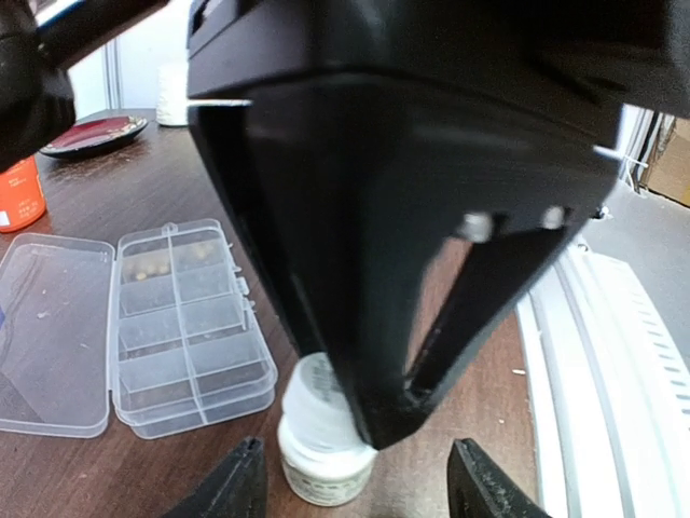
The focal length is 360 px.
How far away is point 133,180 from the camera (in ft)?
0.971

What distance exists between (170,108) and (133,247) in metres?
0.349

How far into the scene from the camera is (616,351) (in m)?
0.174

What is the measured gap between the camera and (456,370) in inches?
2.95

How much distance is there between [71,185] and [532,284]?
15.58 inches

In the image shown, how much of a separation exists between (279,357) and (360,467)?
0.262ft

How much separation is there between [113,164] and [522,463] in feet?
1.428

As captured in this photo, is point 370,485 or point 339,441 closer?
point 339,441

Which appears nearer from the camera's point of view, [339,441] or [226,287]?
[339,441]

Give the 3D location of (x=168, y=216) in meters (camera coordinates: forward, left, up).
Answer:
(0.248, 0.140, 0.040)

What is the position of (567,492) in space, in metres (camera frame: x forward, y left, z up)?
(0.110, -0.086, -0.089)

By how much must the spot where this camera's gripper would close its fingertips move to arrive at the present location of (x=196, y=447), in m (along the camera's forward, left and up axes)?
(0.023, 0.060, -0.013)

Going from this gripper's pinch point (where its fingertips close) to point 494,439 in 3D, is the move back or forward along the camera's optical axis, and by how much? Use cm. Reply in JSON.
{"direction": "forward", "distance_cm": 3.8}

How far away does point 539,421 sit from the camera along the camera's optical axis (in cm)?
13.8

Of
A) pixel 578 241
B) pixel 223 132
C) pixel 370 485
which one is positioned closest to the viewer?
pixel 223 132

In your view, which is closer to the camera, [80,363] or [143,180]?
[80,363]

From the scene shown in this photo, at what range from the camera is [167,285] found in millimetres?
166

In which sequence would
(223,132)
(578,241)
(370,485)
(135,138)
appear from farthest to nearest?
(135,138), (578,241), (370,485), (223,132)

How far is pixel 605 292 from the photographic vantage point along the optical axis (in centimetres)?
22.0

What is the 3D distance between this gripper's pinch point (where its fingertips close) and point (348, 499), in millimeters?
24

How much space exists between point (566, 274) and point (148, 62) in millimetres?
790

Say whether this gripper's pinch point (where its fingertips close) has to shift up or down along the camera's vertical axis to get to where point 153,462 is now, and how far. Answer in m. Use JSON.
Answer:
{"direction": "down", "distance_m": 0.018}

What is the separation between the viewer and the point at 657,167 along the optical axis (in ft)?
1.517

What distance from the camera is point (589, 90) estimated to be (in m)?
0.035

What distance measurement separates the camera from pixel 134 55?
56.8 cm

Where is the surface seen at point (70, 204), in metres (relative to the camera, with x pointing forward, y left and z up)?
(0.251, 0.251, 0.058)

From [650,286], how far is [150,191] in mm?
437
